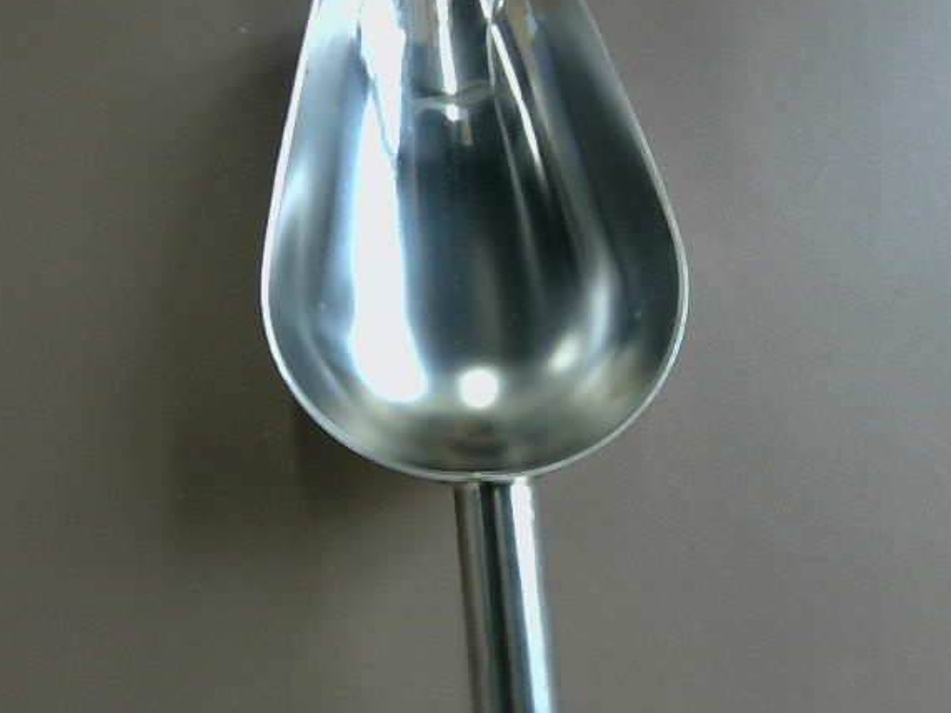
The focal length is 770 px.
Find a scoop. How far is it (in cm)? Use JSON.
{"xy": [438, 130], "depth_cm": 20.8}
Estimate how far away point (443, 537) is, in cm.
20.9
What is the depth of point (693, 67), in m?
0.230
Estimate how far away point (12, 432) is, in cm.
21.1
